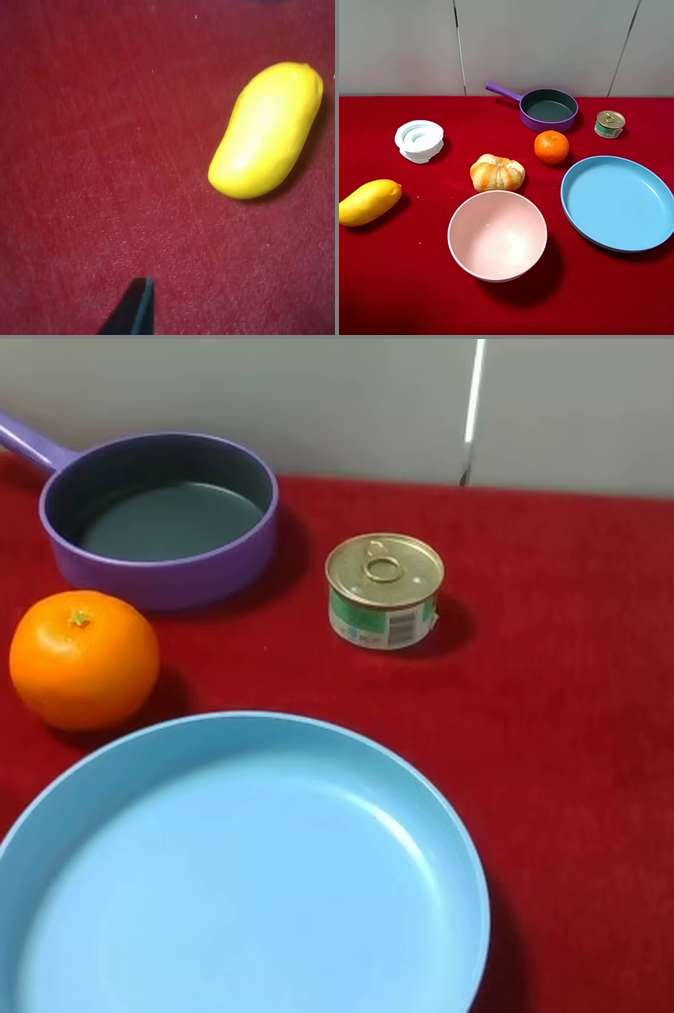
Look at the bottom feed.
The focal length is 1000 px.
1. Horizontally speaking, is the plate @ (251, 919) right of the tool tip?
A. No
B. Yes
A.
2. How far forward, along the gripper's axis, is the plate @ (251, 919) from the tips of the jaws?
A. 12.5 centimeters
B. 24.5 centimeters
B.
